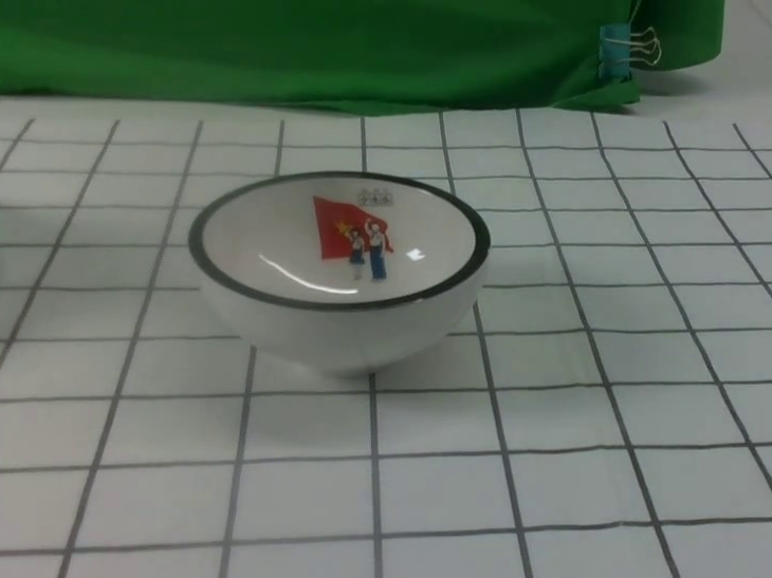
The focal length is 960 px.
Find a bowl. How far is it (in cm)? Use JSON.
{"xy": [338, 255], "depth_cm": 42.1}
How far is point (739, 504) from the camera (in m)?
0.346
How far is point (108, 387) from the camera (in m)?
0.371
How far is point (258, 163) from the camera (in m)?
0.545
